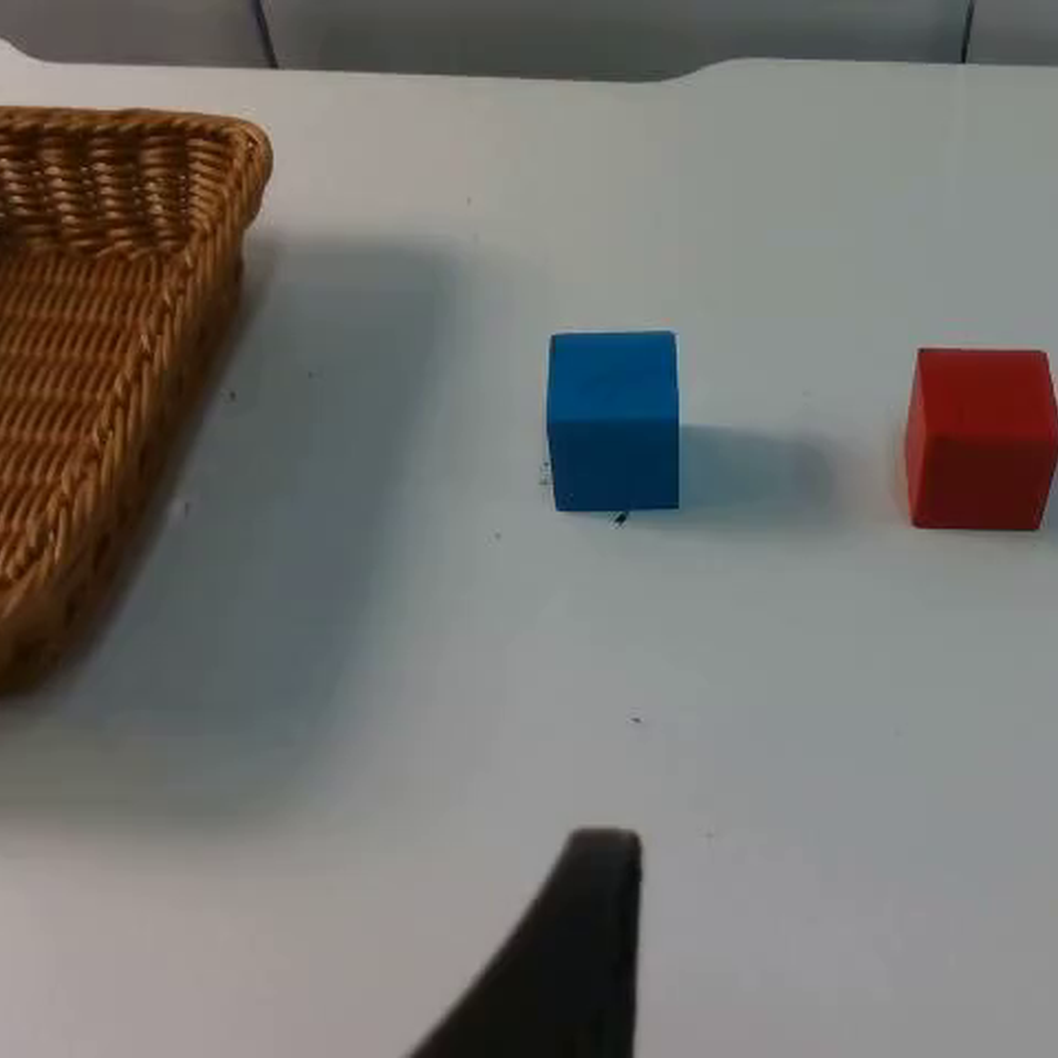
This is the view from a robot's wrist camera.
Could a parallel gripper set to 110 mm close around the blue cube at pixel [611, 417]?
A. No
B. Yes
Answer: B.
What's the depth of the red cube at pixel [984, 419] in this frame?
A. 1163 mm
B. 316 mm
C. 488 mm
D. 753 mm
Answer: C.
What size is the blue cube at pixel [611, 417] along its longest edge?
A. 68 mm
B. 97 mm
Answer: A.
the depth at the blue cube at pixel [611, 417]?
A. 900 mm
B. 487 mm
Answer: B.
